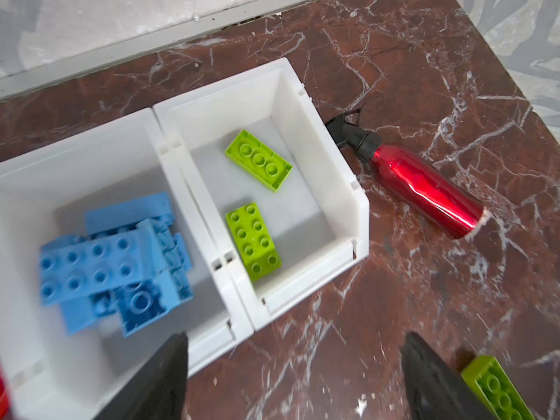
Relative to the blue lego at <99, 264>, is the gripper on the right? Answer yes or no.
Yes.
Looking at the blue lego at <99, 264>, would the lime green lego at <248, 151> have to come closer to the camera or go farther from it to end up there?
Closer.
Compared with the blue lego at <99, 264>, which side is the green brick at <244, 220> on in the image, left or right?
Right.
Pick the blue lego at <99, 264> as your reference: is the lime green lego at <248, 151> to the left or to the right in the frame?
Right.
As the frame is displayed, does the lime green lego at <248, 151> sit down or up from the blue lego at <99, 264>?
Up.
